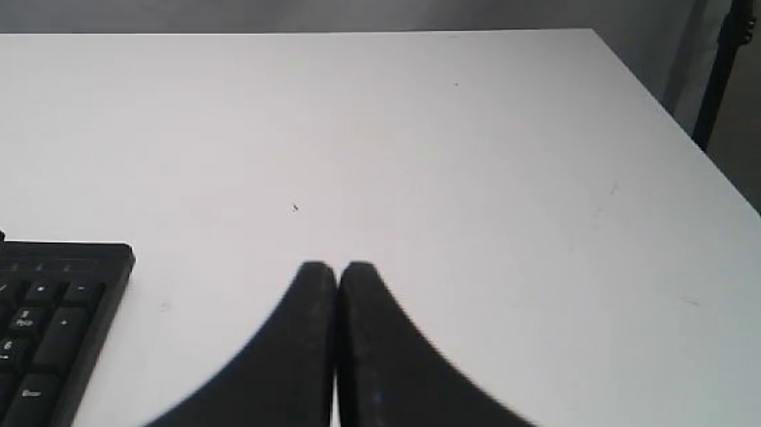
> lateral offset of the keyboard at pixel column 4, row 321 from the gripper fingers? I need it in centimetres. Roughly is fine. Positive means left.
16
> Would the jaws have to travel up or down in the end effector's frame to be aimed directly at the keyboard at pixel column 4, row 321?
down
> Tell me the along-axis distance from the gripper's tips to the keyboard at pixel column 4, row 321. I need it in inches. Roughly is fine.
7
